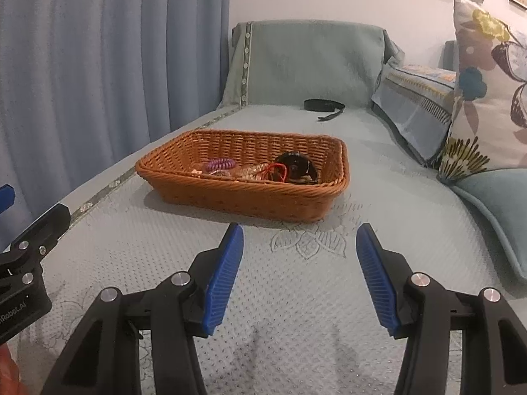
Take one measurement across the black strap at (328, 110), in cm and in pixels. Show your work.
Actual span ≈ 16.6 cm
Endpoints: (306, 110), (343, 110)
Span in the image = 343 - 306 = 37 px
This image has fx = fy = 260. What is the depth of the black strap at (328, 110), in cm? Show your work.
Depth = focal length × actual span / span in the image = 260 × 16.6 / 37 = 116.6 cm
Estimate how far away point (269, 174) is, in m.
0.353
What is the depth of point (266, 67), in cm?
119.3
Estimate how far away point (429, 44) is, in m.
1.222
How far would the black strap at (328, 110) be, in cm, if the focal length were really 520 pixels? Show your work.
Depth = focal length × actual span / span in the image = 520 × 16.6 / 37 = 233.3 cm
